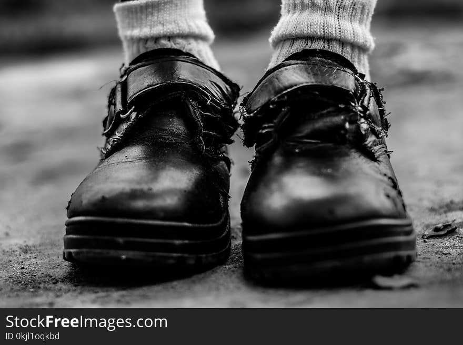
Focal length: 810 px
Give me the range from the camera to the black leather shoe @ (320,175). 0.400 m
What distance is the shoe sole @ (331,252) from the camera at? 0.378 m
In the actual world, the shoe sole @ (331,252) is how far from the frayed leather strap @ (167,81)? 0.145 m
Where along the depth axis is the torn leather flap @ (315,108), counting from the camera? 0.425 m
Guess how far the frayed leather strap @ (167,81) is from the lens. 0.458 m
What's the range from the camera to the surface at (165,272)? 0.407 m
How far off is the surface at (119,213) from whoever took this picture? 0.404 m
Please compute the straight-line distance between the black leather shoe @ (320,175) and the surface at (165,272). 0.091 m
